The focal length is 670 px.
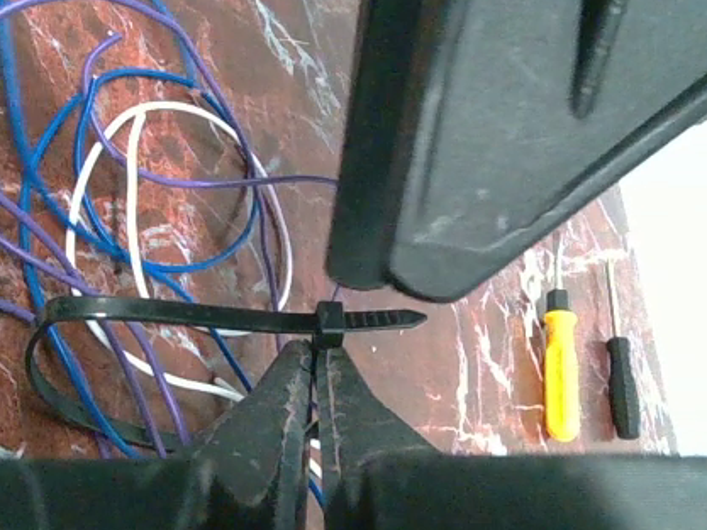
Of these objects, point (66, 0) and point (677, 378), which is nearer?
point (66, 0)

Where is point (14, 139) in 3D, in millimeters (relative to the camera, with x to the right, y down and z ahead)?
(-78, -29, 149)

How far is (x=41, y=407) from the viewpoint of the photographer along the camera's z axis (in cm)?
13.8

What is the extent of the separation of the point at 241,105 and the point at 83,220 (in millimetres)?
79

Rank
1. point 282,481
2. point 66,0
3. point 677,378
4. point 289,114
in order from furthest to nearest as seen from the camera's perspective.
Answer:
point 677,378 → point 289,114 → point 66,0 → point 282,481

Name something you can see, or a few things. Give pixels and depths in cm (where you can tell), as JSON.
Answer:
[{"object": "black zip tie", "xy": [182, 314]}, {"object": "orange-handled screwdriver", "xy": [556, 373], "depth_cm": 36.9}, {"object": "wires", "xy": [138, 117]}]

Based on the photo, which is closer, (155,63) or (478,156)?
(478,156)

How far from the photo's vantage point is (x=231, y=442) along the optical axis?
85 millimetres

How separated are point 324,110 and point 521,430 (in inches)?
7.38

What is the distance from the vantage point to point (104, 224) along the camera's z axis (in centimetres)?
16.3

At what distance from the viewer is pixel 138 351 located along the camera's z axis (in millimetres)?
162

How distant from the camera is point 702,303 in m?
0.63

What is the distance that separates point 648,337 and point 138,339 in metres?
0.55

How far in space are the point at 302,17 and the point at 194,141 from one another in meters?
0.09

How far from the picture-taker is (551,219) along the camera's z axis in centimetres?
9.6

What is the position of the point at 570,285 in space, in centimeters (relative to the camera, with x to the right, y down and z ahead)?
(14.6, 1.4, 45.8)

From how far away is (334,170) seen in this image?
9.98 inches

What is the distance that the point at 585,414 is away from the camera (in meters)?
0.42
